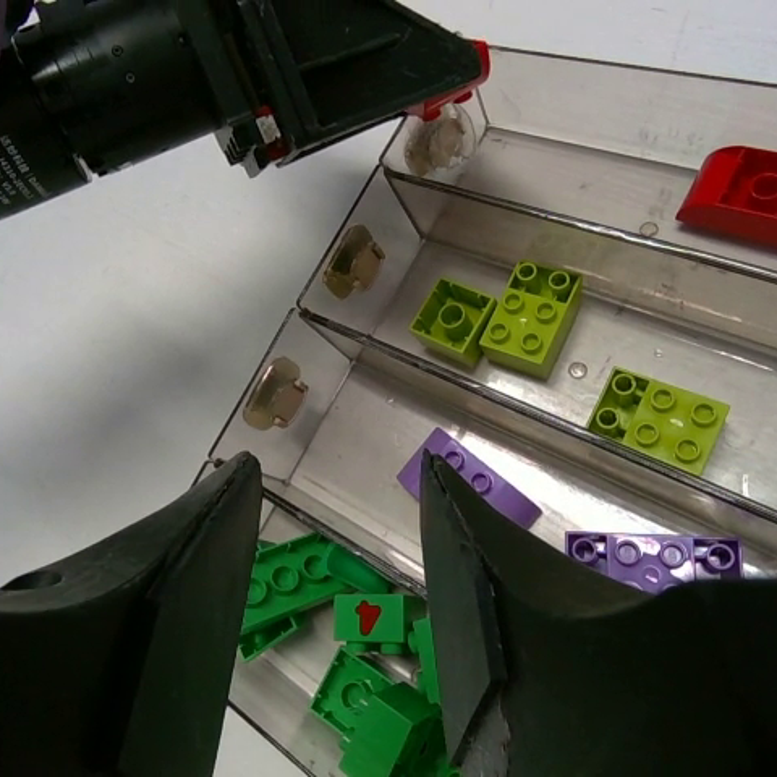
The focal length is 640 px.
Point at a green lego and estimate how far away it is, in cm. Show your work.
Position in the image: (666, 421)
Opposite edges: (600, 395), (715, 441)
Apparent size = √((715 − 600)² + (441 − 395)²) = 124 px
Real size ≈ 4.8 cm
Depth = focal length × real size ÷ apparent size = 640 × 4.8 ÷ 124 = 24.8 cm
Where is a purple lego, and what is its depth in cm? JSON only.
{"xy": [648, 562], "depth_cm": 24.3}
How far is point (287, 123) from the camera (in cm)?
22.3
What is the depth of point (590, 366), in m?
0.297
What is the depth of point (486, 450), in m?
0.303
